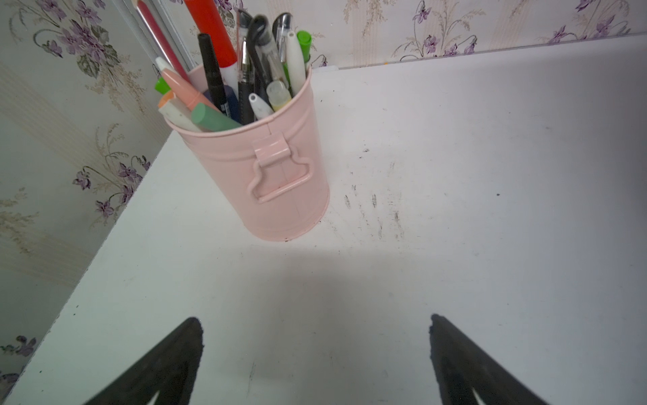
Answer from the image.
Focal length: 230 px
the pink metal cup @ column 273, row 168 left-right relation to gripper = left
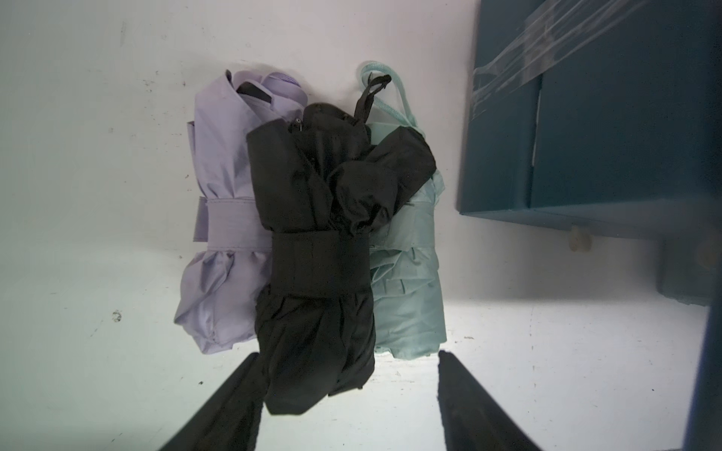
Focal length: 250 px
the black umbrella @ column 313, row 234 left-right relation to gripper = left
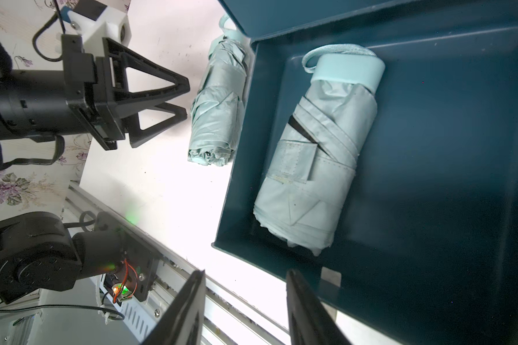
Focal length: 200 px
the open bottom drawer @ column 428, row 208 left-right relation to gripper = right
